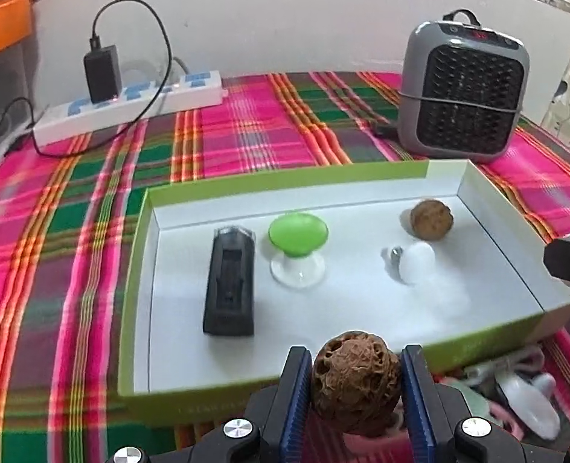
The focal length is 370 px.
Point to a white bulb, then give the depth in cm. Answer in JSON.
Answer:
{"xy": [413, 262], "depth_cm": 20.1}

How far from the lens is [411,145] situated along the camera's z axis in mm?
324

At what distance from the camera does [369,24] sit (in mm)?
532

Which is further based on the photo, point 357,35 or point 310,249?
point 357,35

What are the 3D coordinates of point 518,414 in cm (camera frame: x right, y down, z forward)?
(9.6, 7.8, 12.1)

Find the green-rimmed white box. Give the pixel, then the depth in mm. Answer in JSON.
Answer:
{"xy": [295, 181], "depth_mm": 250}

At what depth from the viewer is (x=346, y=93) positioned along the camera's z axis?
46.6 cm

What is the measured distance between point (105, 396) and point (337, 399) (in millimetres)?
133

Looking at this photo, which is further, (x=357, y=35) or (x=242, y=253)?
(x=357, y=35)

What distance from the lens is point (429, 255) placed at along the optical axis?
0.202 meters

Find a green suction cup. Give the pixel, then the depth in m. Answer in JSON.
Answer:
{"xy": [298, 244], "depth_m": 0.198}

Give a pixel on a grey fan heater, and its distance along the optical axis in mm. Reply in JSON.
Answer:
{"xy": [461, 90], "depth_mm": 279}

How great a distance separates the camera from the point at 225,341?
0.609 ft

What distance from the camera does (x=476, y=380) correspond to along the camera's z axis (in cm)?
14.5

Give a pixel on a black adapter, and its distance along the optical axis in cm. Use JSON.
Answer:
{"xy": [102, 74], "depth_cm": 38.9}

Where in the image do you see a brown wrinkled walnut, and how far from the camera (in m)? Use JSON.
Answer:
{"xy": [355, 383], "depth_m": 0.094}

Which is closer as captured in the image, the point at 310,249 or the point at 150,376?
the point at 150,376

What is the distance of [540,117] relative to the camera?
66.0 centimetres

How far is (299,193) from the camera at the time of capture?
0.841ft

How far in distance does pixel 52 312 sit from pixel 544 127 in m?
0.907

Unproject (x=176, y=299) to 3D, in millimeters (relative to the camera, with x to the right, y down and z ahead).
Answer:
(-64, 38, 208)

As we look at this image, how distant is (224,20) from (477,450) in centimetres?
60.4

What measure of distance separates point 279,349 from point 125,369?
7.9 cm
